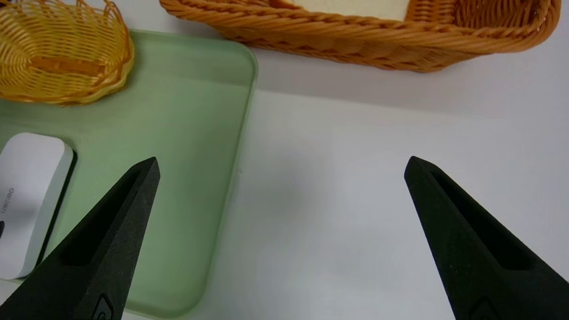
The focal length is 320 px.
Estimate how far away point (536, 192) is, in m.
0.274
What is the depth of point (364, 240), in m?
0.277
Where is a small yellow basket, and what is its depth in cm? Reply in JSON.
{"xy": [56, 64], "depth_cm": 33.1}
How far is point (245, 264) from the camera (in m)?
0.281
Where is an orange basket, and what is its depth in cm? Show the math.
Pixel: (355, 34)
Opposite edges: (224, 36), (549, 36)
Size in the image = 549 - 224 = 325 px
Physical size ≈ 25.6 cm
Depth = focal length × physical size / size in the image = 320 × 25.6 / 325 = 25.2 cm
